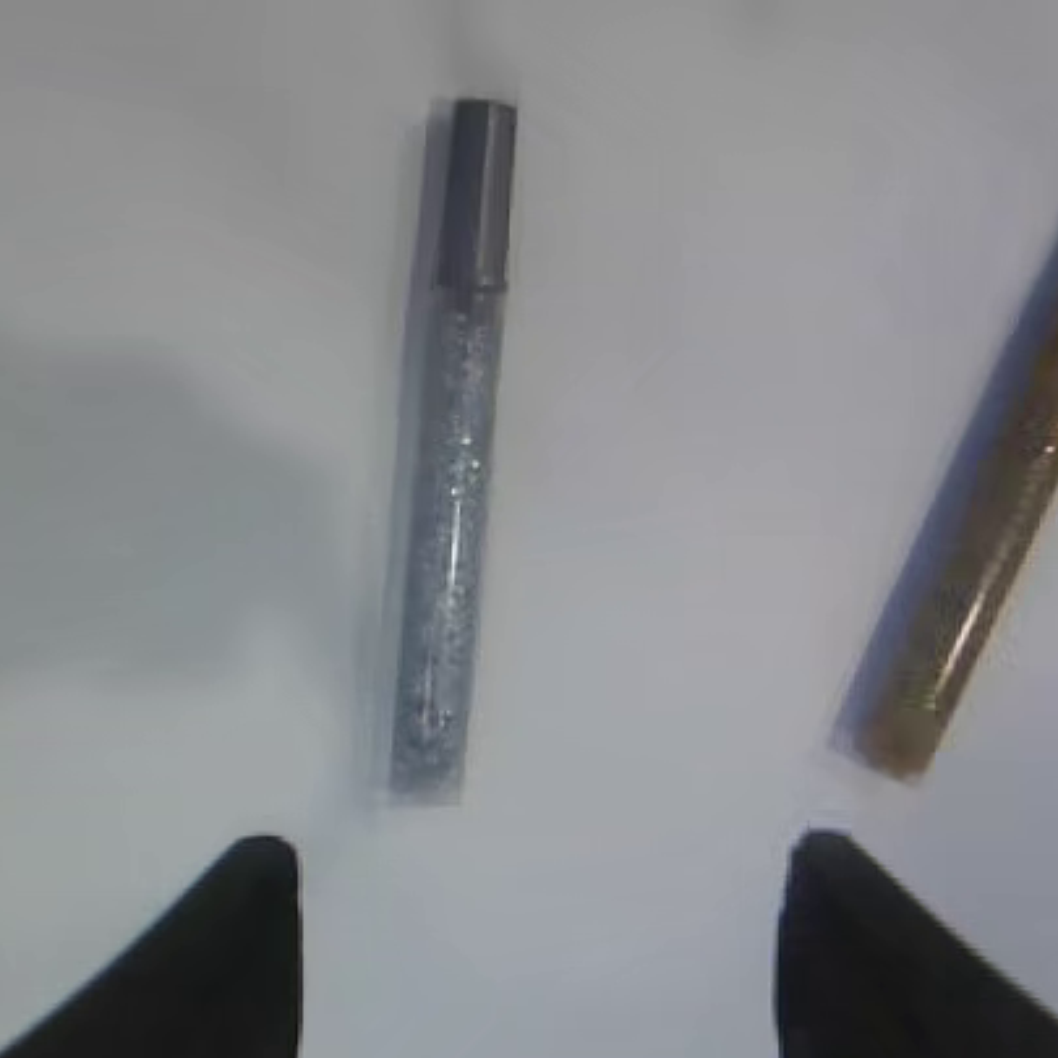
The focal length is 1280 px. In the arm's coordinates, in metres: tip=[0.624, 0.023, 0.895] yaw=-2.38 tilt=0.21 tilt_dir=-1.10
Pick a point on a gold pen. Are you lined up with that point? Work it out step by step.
Gold pen: pixel (1022, 458)
Going straight down, the gripper lands at: (493, 639)
Offset right in the image ≈ 0.097 m
Offset up in the image ≈ 0.036 m
Image right, in the arm's axes = (cos(yaw), sin(yaw)) = (cos(-2.38), sin(-2.38)) = (-0.724, -0.690)
Image up, in the arm's axes = (-sin(yaw), cos(yaw)) = (0.690, -0.724)
Move = offset right × image right + offset up × image up = 0.097 × (-0.724, -0.690) + 0.036 × (0.690, -0.724) = (-0.045, -0.093) m
Target = tip + move = (0.624, 0.023) + (-0.045, -0.093) = (0.579, -0.070) m
Distance to move = √((-0.045)² + (-0.093)²) = 0.103 m
Lined up (within 0.02 m)? 0.103 ≥ 0.02, so no
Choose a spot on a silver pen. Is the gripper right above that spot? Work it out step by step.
Silver pen: pixel (455, 445)
Going straight down, the gripper lands at: (493, 639)
Offset right in the image ≈ -0.007 m
Offset up in the image ≈ 0.037 m
Image right, in the arm's axes = (cos(yaw), sin(yaw)) = (cos(-2.38), sin(-2.38)) = (-0.724, -0.690)
Image up, in the arm's axes = (-sin(yaw), cos(yaw)) = (0.690, -0.724)
Move = offset right × image right + offset up × image up = -0.007 × (-0.724, -0.690) + 0.037 × (0.690, -0.724) = (0.031, -0.022) m
Target = tip + move = (0.624, 0.023) + (0.031, -0.022) = (0.655, 0.001) m
Distance to move = √(0.031² + (-0.022)²) = 0.038 m
Lined up (within 0.02 m)? 0.038 ≥ 0.02, so no
